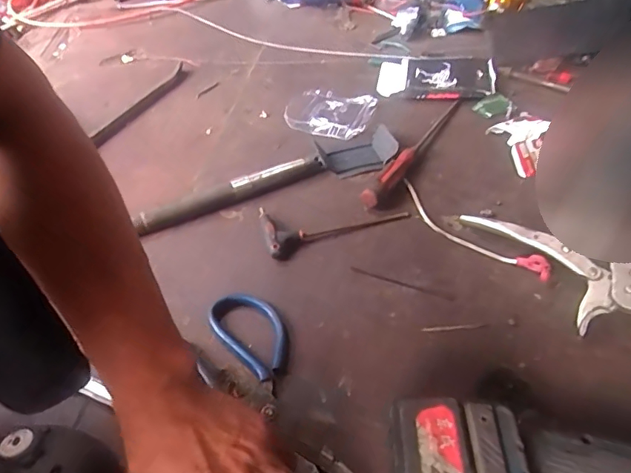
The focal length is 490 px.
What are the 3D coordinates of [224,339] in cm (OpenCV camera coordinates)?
(-8.4, 9.5, 45.5)

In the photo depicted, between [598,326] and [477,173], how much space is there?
0.259 metres

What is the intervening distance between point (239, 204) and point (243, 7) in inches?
31.23

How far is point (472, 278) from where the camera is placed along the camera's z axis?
0.494 metres

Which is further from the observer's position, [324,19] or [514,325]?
[324,19]

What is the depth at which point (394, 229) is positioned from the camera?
1.841ft

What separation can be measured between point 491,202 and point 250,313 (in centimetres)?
30.7

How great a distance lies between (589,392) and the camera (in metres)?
0.396

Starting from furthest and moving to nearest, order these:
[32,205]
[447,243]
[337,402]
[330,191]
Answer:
[330,191], [447,243], [337,402], [32,205]

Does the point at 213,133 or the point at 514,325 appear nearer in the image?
the point at 514,325

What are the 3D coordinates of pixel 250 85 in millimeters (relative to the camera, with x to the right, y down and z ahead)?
(-111, -257, 841)

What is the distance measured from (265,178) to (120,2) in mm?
898

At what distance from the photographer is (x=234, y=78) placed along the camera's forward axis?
2.833 feet

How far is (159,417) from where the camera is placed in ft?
0.982

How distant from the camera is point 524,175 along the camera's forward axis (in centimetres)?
61.1

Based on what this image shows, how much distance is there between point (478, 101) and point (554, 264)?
328 mm

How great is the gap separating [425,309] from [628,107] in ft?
2.098

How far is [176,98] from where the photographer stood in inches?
32.54

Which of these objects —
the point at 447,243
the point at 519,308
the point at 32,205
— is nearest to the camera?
the point at 32,205

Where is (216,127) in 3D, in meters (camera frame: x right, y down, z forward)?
(-0.148, -0.164, 0.745)

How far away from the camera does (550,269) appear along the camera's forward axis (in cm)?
48.1

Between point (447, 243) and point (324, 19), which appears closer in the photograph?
point (447, 243)

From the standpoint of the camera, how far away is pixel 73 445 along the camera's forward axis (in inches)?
14.21
